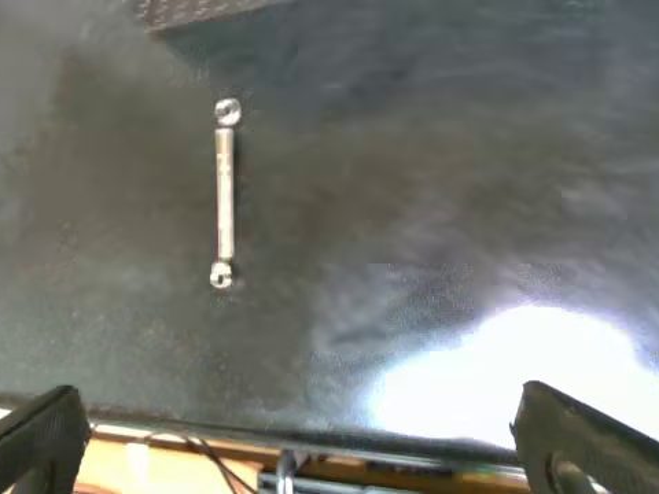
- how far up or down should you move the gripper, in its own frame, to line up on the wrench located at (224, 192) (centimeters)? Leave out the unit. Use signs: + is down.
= 8
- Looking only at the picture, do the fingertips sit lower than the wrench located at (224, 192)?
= yes
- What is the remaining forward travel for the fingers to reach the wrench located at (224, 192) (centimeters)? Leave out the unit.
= 36
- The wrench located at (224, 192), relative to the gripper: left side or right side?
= left
